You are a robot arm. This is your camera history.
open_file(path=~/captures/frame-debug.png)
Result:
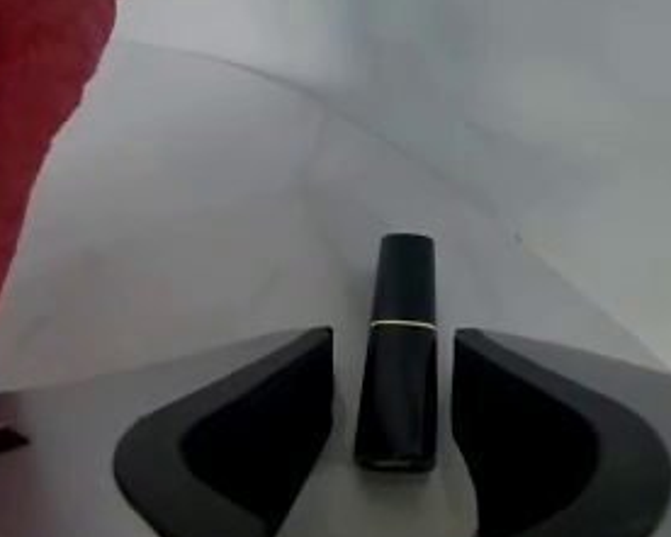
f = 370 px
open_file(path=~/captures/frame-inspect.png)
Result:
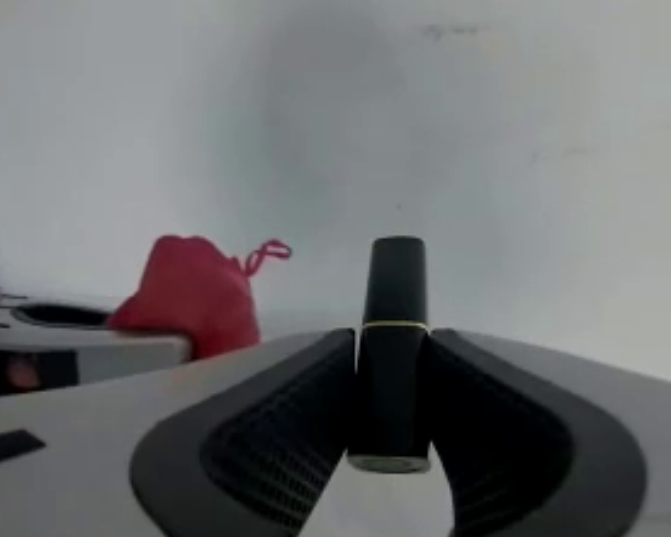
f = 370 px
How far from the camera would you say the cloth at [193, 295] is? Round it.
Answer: Approx. 0.20 m
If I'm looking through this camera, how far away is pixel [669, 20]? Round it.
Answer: Approx. 0.22 m
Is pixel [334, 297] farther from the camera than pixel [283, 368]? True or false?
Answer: True
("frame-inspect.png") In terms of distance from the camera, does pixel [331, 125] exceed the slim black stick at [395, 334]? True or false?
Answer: True
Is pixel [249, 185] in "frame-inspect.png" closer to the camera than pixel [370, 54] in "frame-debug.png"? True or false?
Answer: False
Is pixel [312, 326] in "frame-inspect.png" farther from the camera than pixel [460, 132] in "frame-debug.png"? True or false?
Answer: True
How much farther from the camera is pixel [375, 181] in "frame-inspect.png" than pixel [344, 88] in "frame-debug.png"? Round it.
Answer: 0.12 m
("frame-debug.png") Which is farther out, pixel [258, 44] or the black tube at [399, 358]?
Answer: Pixel [258, 44]
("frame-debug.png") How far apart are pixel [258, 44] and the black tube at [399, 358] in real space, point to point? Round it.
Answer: Approx. 0.32 m
